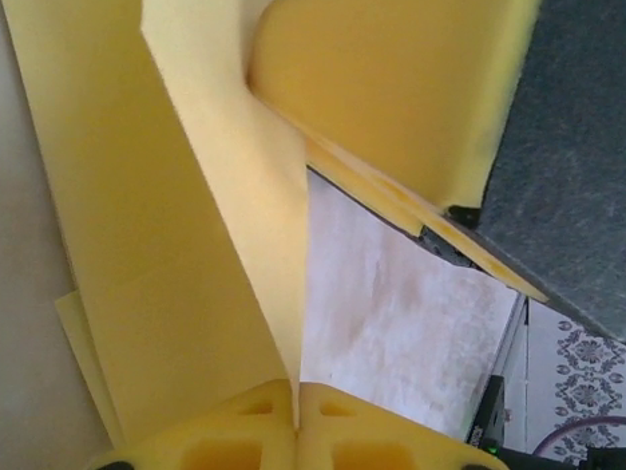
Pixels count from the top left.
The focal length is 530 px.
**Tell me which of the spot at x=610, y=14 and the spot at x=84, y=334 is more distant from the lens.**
the spot at x=84, y=334

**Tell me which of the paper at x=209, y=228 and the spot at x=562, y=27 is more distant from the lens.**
the paper at x=209, y=228

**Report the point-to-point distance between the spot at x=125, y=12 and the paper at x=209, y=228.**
approx. 3.5 centimetres

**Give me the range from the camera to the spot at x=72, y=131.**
approx. 7.6 centimetres

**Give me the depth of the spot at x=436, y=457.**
approx. 6.8 centimetres

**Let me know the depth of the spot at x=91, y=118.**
approx. 7.6 centimetres

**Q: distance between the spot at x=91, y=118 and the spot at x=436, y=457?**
approx. 6.7 centimetres

